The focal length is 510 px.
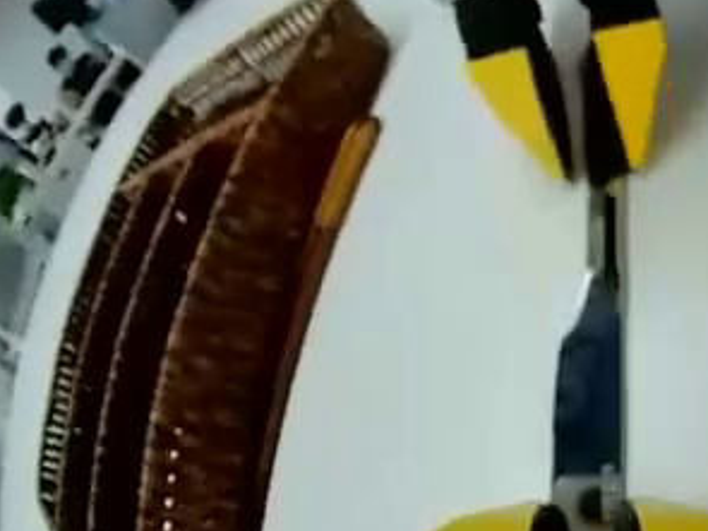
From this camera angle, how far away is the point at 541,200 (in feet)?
0.535

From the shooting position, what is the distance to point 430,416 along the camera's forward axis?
0.157 meters

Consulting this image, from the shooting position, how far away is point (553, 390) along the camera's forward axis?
0.132 metres

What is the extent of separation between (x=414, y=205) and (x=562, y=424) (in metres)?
0.111

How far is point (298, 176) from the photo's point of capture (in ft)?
0.779

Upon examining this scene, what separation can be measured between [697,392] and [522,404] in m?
0.051

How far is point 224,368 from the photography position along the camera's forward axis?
203 millimetres

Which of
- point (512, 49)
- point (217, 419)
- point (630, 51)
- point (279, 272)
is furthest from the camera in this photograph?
point (279, 272)

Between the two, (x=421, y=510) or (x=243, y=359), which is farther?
(x=243, y=359)

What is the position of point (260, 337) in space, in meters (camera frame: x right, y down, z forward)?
(-0.042, 0.029, 0.217)

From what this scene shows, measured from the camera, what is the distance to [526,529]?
0.086 m

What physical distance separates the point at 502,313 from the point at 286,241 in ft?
0.370

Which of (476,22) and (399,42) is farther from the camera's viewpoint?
(399,42)

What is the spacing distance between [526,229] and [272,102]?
0.134 m

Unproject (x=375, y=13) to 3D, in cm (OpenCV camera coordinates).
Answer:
(0.2, -17.5, 33.2)

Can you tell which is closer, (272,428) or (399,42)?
(272,428)

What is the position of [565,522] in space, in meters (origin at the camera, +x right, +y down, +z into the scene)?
(0.050, 0.067, 0.111)

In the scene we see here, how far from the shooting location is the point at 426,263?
0.186m

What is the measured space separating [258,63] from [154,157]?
0.448 ft

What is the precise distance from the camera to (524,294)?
151mm

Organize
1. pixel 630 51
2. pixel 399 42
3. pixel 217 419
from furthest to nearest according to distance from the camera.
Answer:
pixel 399 42, pixel 217 419, pixel 630 51

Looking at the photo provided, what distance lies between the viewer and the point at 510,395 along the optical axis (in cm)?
14.0

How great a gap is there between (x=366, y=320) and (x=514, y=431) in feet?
0.253
